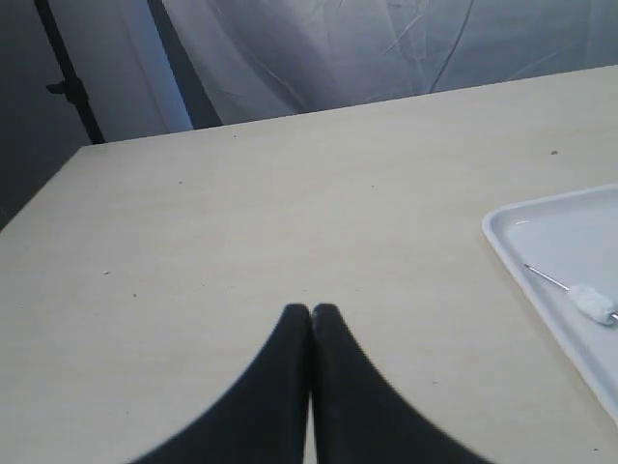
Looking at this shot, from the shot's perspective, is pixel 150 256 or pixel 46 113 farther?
pixel 46 113

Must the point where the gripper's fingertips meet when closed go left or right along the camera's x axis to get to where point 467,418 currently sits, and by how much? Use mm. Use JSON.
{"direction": "right", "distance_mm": 87}

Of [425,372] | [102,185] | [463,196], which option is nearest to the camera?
[425,372]

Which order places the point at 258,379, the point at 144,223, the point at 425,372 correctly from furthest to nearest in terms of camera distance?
the point at 144,223, the point at 425,372, the point at 258,379

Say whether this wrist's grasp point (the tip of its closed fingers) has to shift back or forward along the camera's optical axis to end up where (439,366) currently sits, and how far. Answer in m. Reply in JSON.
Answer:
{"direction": "forward", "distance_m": 0.176}

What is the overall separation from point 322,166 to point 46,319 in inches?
11.94

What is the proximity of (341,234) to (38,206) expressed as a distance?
0.38 m

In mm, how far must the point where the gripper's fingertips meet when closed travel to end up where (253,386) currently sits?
42

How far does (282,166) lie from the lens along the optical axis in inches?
21.69

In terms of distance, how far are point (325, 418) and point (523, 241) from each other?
0.34 metres

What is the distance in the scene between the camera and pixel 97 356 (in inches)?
13.93

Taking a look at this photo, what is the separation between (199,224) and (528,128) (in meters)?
0.37

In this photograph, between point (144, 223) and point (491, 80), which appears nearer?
point (144, 223)

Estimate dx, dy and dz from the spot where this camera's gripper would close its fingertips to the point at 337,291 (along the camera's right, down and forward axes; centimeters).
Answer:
(2.1, 3.1, 24.5)

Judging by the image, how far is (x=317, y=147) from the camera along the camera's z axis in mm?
579

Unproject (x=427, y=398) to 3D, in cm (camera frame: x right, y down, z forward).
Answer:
(7.0, 11.0, 28.0)

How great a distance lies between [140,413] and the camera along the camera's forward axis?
306mm

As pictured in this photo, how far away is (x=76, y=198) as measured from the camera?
572 millimetres

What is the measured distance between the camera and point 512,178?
45.1 cm

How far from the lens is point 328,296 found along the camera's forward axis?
1.189ft

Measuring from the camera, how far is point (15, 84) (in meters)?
0.84

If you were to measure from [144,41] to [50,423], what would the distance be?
26.98 inches

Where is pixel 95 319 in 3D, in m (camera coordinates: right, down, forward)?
(-0.172, 0.088, 0.387)

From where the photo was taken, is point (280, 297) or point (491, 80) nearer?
point (280, 297)

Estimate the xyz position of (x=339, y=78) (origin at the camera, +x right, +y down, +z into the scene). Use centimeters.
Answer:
(5.3, -21.8, 79.3)

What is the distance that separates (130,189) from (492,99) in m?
0.46

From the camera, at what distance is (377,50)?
75.6cm
